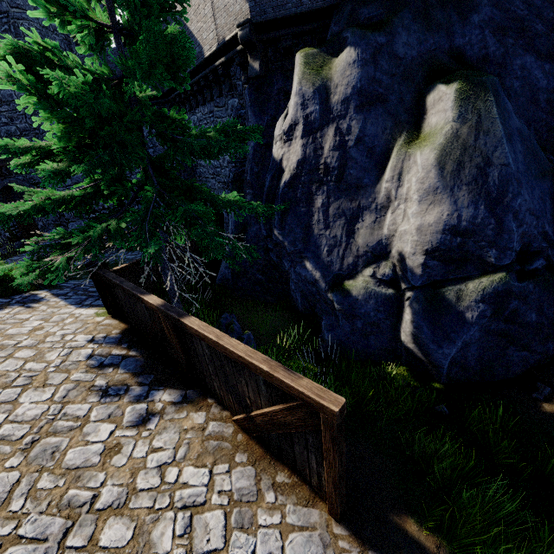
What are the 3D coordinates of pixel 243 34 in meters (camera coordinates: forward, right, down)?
(8.45, -1.02, -7.41)

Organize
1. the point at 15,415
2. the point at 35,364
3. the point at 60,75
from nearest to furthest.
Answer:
the point at 60,75 → the point at 15,415 → the point at 35,364

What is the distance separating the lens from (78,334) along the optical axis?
585 centimetres

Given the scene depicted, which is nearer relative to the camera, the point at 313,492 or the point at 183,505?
the point at 183,505

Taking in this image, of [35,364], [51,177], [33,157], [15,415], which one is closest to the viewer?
[15,415]

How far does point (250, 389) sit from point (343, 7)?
990 cm

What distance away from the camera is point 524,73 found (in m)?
6.71

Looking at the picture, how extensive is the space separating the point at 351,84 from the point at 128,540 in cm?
915

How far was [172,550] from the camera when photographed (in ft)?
9.42

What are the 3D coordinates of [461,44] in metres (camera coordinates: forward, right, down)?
(6.70, 4.47, -5.62)

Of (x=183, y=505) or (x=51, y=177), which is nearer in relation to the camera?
(x=183, y=505)

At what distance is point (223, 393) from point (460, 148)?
6.63 metres

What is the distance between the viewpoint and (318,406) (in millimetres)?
2488

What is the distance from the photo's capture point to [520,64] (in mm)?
6703

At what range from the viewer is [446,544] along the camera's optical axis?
10.8ft

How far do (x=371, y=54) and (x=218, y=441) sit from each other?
28.9ft

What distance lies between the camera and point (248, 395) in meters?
3.67

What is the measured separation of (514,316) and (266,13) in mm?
10356

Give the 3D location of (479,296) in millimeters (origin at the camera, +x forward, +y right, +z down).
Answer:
(5738, 4187, 403)

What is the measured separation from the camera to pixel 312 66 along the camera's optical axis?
7422 millimetres

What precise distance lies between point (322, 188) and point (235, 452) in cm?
612

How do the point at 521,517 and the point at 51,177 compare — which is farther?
the point at 51,177

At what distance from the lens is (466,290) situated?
19.2ft
